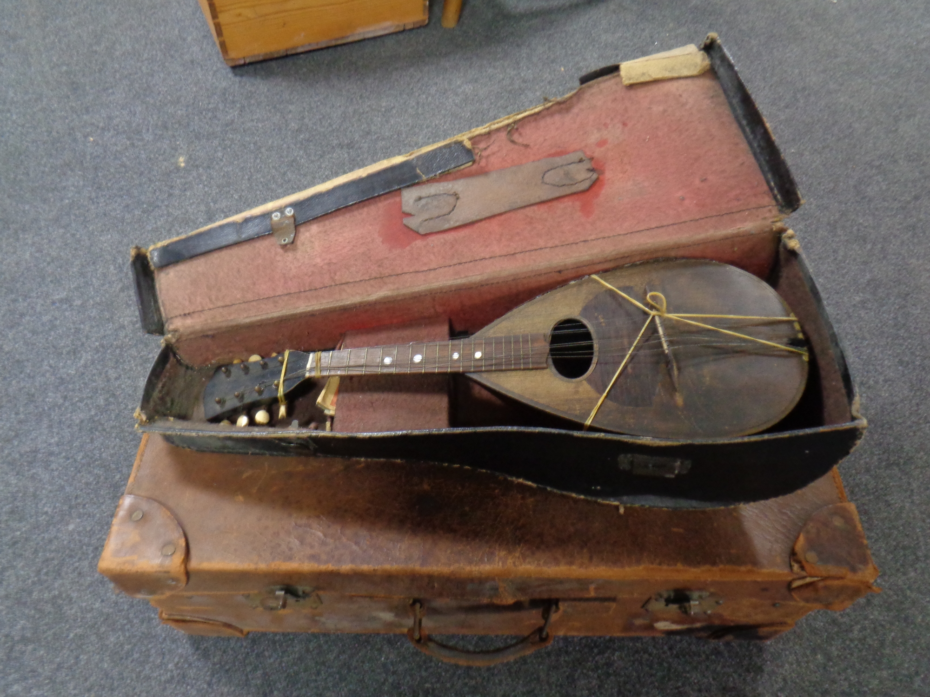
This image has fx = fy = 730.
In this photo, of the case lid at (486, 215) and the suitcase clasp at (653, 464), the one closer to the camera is the suitcase clasp.
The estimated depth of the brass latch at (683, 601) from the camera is 70.0 centimeters.
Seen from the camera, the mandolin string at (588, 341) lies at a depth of 71.1 centimeters.
